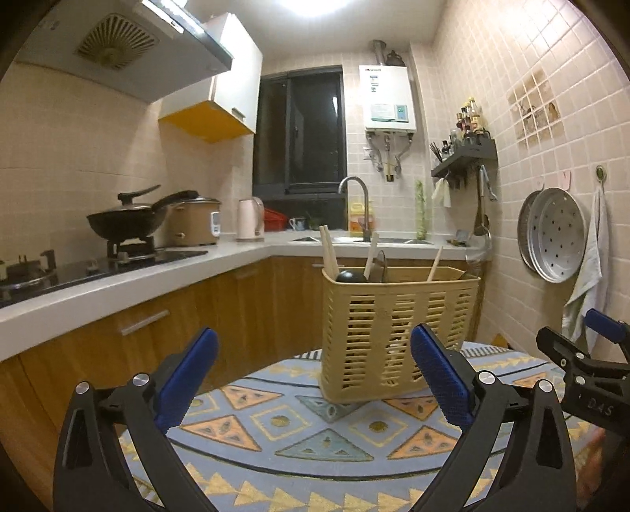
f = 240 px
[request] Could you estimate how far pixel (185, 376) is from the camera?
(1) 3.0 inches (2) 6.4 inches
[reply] 1
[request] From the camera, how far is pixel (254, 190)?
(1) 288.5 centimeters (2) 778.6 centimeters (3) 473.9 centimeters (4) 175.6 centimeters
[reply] 4
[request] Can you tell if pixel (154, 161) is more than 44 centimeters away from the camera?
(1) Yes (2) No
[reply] 1
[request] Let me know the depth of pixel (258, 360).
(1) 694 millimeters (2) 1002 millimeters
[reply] 2
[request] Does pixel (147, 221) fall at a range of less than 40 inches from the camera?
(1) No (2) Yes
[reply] 2
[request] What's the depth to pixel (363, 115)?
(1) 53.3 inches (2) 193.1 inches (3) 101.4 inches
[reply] 1
